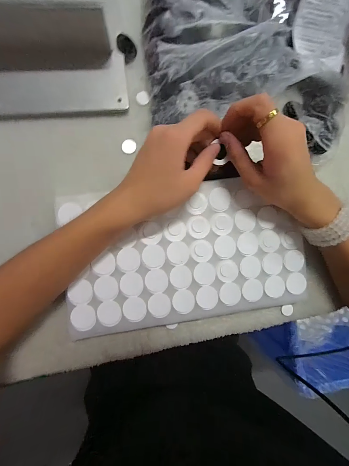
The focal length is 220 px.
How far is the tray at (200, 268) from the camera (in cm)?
27.5
